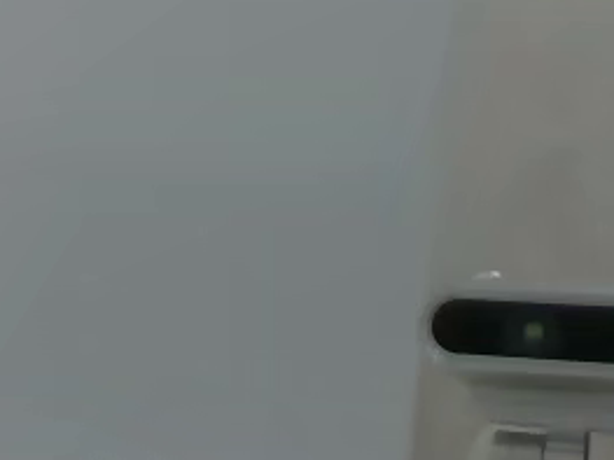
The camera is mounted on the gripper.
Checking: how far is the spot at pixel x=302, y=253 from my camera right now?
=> 77.1 cm
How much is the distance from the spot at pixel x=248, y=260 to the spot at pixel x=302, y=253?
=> 2.9 cm
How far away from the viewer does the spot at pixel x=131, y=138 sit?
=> 77.9 cm
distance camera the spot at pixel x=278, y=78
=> 77.5 cm
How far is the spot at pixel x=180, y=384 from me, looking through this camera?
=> 77.3 cm
